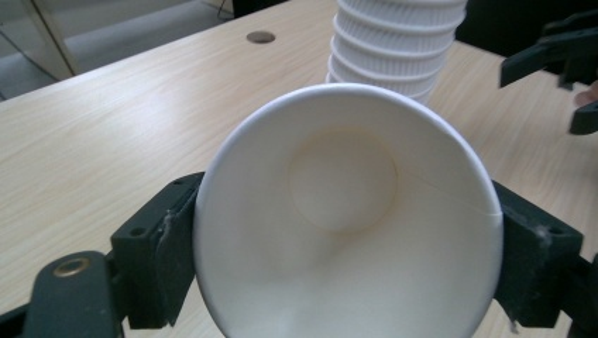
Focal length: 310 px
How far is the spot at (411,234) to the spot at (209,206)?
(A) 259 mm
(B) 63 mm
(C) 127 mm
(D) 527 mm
(B)
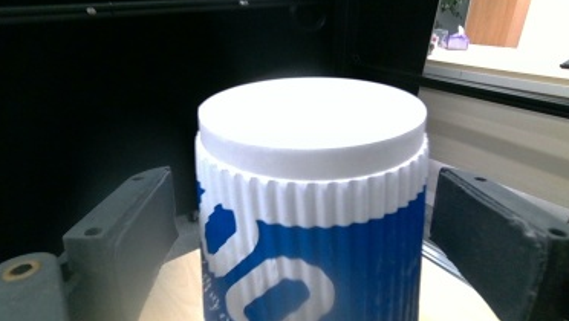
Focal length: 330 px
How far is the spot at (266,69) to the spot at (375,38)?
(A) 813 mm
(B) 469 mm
(B)
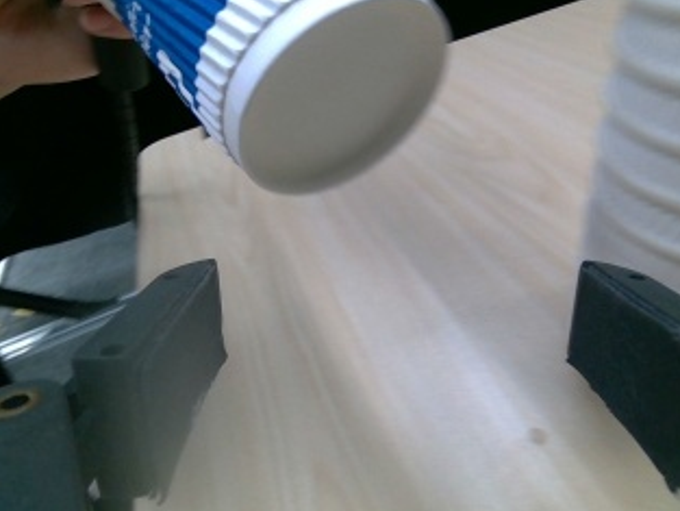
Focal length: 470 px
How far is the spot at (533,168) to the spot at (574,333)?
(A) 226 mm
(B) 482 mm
(A)
